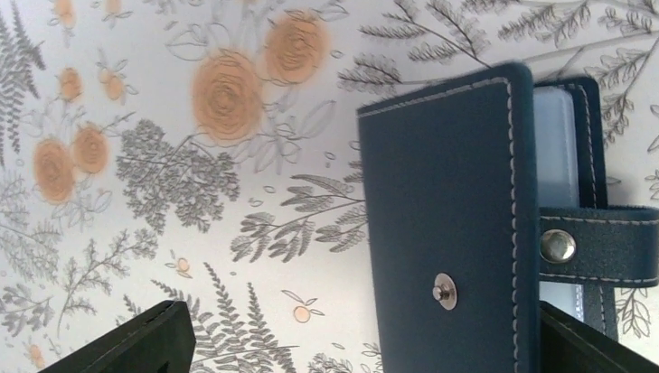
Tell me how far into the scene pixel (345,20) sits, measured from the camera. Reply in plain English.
The z-distance from the camera to pixel (345,20) is 15.1 centimetres.

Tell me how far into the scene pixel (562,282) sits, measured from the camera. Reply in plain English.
The z-distance from the camera to pixel (562,282) is 10.6 centimetres.

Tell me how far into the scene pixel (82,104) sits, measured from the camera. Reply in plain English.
The z-distance from the camera to pixel (82,104) is 23.0 centimetres.

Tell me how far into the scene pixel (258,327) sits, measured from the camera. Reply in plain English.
The z-distance from the camera to pixel (258,327) is 19.2 centimetres.

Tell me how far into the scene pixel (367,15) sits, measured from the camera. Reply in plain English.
The z-distance from the camera to pixel (367,15) is 14.6 centimetres.

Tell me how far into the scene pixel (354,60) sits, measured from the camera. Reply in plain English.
The z-distance from the camera to pixel (354,60) is 15.1 centimetres.

